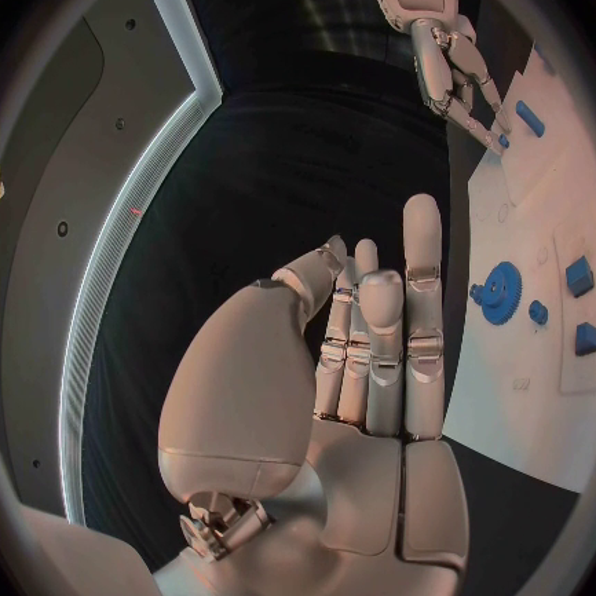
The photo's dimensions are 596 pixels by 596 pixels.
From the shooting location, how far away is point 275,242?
77.1 cm

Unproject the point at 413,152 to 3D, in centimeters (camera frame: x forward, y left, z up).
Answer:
(78.8, -62.6, 65.0)

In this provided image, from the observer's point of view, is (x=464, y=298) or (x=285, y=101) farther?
(x=285, y=101)

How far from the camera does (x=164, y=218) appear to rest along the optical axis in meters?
1.011

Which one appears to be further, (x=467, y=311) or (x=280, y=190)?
(x=280, y=190)

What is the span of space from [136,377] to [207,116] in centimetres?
187.0

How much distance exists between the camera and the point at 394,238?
674mm

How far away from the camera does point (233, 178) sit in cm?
95.2

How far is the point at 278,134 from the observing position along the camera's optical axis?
99.8 centimetres

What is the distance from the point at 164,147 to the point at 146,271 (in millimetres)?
967

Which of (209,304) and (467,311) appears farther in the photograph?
(209,304)

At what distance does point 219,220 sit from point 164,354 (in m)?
0.594

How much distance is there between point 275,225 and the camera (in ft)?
2.614

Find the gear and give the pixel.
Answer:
(500,284)

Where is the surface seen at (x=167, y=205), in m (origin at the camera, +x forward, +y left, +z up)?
(1.045, 0.897, 0.518)

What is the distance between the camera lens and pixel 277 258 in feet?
2.456

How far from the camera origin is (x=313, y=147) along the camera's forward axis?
0.902m

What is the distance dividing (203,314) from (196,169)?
898 millimetres
